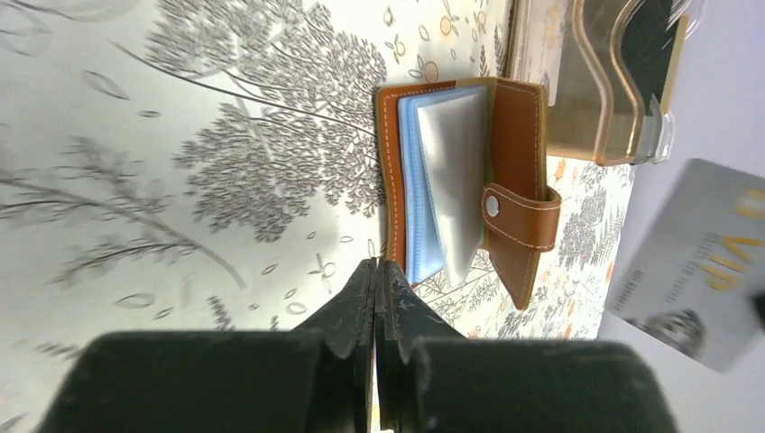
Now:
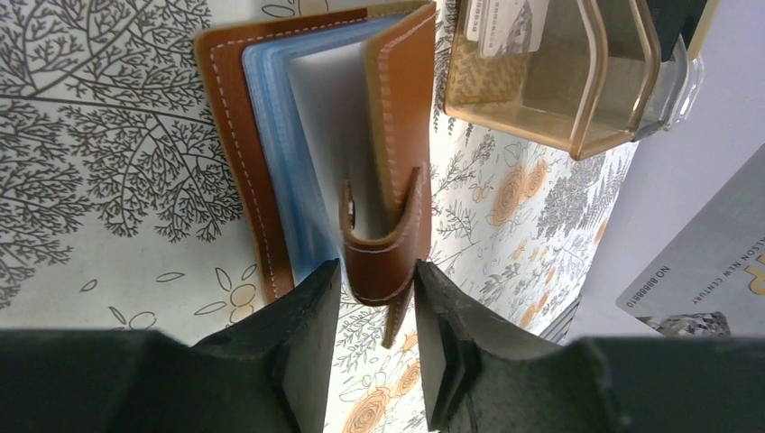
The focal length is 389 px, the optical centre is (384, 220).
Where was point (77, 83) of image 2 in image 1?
[330, 108]
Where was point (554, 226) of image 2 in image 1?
[571, 258]
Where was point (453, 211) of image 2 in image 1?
hidden
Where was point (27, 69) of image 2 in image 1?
[315, 98]
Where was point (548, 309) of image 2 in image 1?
hidden
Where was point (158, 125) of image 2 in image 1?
[357, 136]
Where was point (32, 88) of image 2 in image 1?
[314, 109]
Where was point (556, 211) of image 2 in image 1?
[572, 243]
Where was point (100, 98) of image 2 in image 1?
[337, 117]
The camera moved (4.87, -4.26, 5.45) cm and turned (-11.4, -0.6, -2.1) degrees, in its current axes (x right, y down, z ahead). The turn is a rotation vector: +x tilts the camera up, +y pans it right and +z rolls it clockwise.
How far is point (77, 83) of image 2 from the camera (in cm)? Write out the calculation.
Match in image 1: (330, 108)
Lens distortion: small
With the camera's turn undone = (330, 108) rotated by (11.4, 0.6, 2.1) degrees = (336, 16)
Parallax in x = 336 - 77 = 259 px
Pixels from centre = 336 - 384 = -48 px
Depth = (focal length * move right - pixels from centre * move ahead) / parallax = (389 * 4.87 - (-48) * 5.45) / 259 = (1894.43 - (-261.6)) / 259 = 2156.03 / 259 = 8.3 cm
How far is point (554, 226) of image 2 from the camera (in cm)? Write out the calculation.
Match in image 1: (571, 258)
Lens distortion: small
With the camera's turn undone = (571, 258) rotated by (11.4, 0.6, 2.1) degrees = (576, 187)
Parallax in y = 187 - 226 = -39 px
Pixels from centre = 187 - 220 = -33 px
Depth = (focal length * move down - pixels from centre * move ahead) / parallax = (389 * (-4.26) - (-33) * 5.45) / (-39) = (-1657.14 - (-179.85)) / (-39) = -1477.29 / (-39) = 37.9 cm
